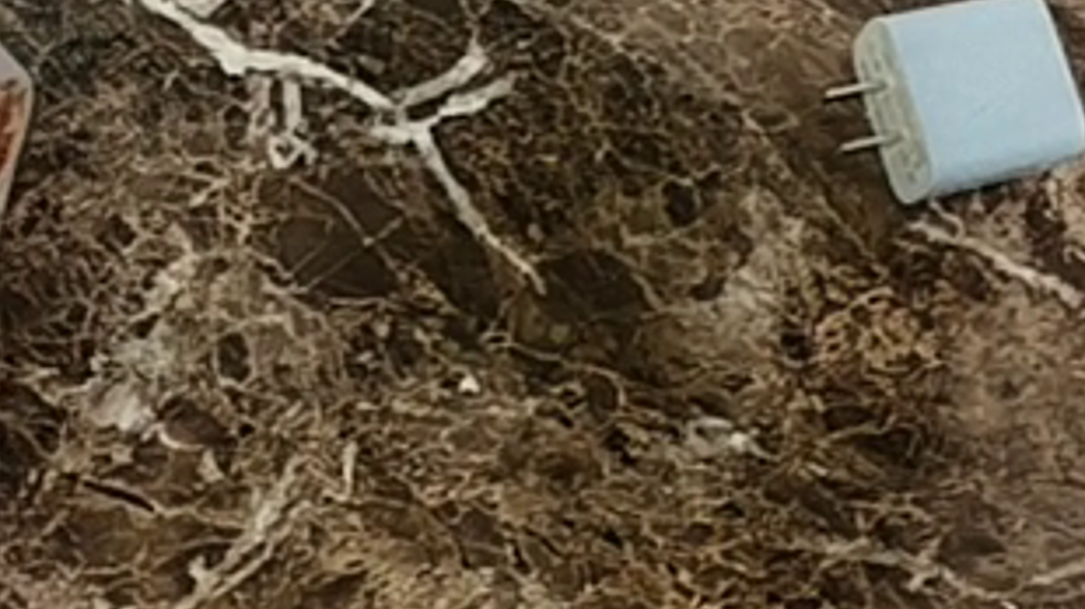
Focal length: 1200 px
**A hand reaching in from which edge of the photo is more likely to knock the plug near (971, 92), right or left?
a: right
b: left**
a

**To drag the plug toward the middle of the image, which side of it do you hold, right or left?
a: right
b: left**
b

